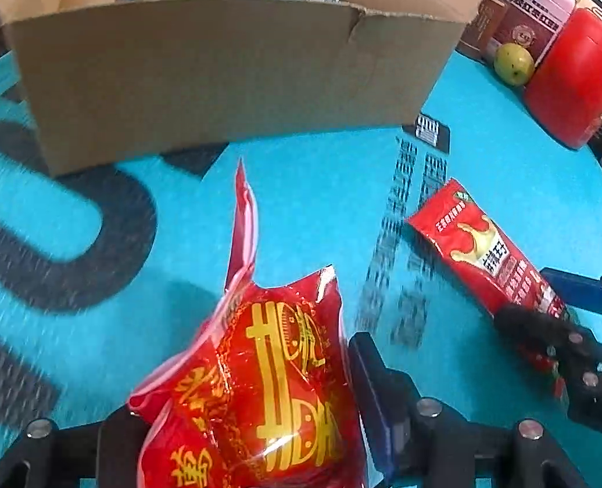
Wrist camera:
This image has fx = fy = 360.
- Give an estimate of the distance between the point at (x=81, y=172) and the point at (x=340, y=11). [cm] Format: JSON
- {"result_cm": 14}
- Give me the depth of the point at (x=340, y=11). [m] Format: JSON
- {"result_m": 0.12}
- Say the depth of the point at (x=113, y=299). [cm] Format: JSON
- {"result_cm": 12}
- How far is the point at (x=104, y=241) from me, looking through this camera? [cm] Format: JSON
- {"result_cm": 14}
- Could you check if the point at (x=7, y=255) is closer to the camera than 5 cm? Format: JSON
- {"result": false}
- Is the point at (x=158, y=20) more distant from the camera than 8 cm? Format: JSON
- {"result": true}
